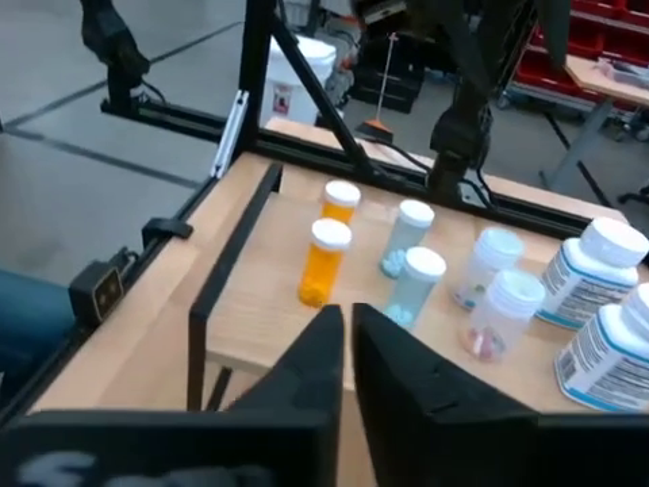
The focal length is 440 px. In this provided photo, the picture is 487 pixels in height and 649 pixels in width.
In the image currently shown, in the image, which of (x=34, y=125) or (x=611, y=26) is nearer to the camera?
(x=34, y=125)

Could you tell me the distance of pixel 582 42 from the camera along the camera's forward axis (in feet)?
12.176

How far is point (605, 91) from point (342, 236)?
247.3 cm

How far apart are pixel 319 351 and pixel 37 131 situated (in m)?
2.635

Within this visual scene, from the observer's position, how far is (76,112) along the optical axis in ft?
7.944

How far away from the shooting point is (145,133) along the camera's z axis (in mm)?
2393

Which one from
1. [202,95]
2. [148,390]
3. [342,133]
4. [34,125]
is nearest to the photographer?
[148,390]

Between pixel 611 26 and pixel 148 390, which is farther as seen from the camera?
pixel 611 26

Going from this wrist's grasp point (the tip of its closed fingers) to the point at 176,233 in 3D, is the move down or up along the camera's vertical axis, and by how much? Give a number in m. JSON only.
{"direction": "up", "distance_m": 0.032}

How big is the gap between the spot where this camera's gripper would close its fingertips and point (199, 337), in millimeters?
166

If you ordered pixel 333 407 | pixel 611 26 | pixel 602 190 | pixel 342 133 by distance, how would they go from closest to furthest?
1. pixel 333 407
2. pixel 342 133
3. pixel 602 190
4. pixel 611 26

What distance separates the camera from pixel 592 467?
1.44 inches

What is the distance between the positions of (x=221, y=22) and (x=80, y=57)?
162.5cm

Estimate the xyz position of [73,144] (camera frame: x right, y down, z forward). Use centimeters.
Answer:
(-127.6, -50.6, 215.4)

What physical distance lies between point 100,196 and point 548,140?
3386mm

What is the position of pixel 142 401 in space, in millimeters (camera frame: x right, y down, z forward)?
(-160, 138, 375)

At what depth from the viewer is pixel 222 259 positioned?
0.279 m

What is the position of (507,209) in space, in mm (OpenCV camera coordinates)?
(316, -60, 773)

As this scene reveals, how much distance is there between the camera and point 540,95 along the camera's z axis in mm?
4001

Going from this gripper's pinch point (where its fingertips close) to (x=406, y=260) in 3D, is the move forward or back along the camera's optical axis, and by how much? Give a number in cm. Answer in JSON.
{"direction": "forward", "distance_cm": 16.8}

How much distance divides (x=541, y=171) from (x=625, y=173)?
796mm

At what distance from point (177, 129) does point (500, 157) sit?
9.253 feet

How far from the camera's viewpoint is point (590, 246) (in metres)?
0.318

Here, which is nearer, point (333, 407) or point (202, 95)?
point (333, 407)

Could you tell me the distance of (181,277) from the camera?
50.2 centimetres

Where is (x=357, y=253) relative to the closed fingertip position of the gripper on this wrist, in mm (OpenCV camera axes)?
(22, -10, 261)

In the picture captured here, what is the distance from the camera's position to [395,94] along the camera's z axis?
10.933 feet
